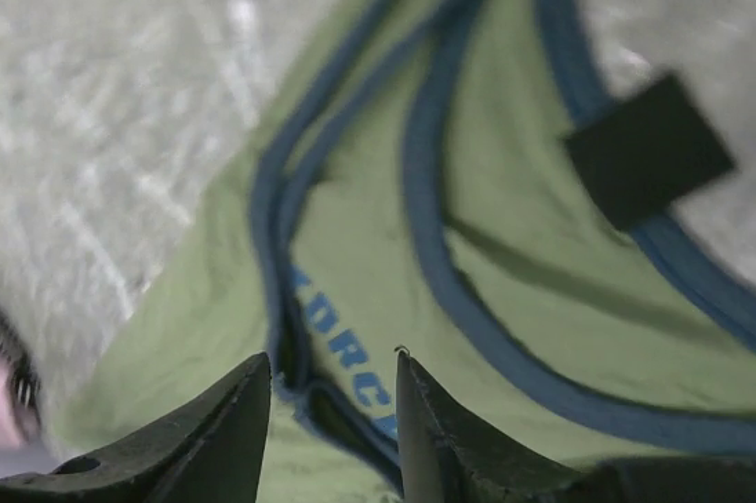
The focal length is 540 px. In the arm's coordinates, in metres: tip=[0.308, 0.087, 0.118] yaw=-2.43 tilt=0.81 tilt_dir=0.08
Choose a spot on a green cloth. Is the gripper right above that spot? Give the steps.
Green cloth: at (567, 281)
Spot straight below the gripper: (508, 263)
Error right in the image: about 0.024 m
Error up in the image: about -0.001 m
Image right, in the arm's axes = (cos(yaw), sin(yaw)) = (cos(-2.43), sin(-2.43)) = (-0.757, -0.653)
Image up, in the arm's axes = (-sin(yaw), cos(yaw)) = (0.653, -0.757)
Move = error right * image right + error up * image up = 0.024 * (-0.757, -0.653) + (-0.001) * (0.653, -0.757) = (-0.019, -0.015) m
Goal = tip + move = (0.308, 0.087) + (-0.019, -0.015) = (0.289, 0.072) m
Length of the move = sqrt((-0.019)^2 + (-0.015)^2) = 0.024 m
Lined up (within 0.02 m)? 0.024 >= 0.02, so no
